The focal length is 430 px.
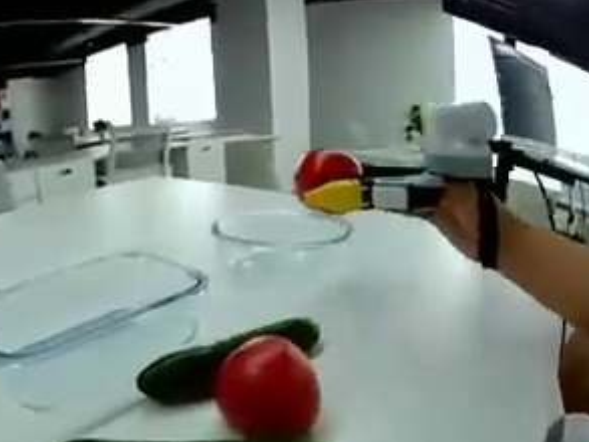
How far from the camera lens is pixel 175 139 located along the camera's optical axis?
312.5 centimetres

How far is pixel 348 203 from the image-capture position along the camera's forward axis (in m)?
0.400

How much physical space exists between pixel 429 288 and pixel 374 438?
11.27 inches

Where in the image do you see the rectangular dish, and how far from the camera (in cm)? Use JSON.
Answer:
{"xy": [87, 304], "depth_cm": 38.0}

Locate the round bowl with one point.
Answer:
(280, 240)

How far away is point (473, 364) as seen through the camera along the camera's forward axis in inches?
13.61

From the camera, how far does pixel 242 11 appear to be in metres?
4.036

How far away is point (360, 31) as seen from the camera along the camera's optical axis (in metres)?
4.762

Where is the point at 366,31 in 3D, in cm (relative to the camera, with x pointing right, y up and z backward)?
(94.2, 229.9, -472.0)

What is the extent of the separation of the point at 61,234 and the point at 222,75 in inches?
156.58

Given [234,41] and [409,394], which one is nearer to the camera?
[409,394]

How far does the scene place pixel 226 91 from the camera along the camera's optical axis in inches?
171.46

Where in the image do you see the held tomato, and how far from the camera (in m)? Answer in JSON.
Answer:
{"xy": [326, 169], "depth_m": 0.429}

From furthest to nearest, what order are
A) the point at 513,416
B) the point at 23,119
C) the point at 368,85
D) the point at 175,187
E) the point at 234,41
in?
the point at 23,119 > the point at 368,85 > the point at 234,41 > the point at 175,187 > the point at 513,416

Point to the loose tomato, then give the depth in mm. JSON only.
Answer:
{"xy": [268, 388], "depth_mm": 228}

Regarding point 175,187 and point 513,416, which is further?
point 175,187

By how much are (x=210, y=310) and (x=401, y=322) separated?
0.198 m

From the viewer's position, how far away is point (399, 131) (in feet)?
15.570

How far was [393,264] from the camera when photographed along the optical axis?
58.6 cm

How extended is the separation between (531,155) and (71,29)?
260.97 inches

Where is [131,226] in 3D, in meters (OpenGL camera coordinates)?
(-0.299, -0.003, -0.749)
